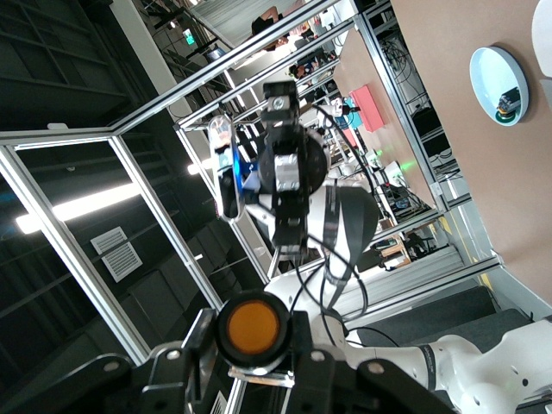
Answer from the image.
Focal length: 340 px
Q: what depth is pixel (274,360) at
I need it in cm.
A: Roughly 13.7 centimeters from the viewpoint.
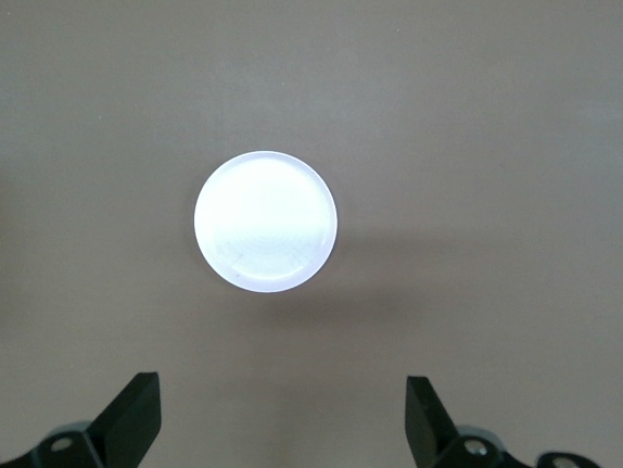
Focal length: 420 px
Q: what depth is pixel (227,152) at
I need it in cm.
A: Roughly 54.8 centimeters from the viewpoint.
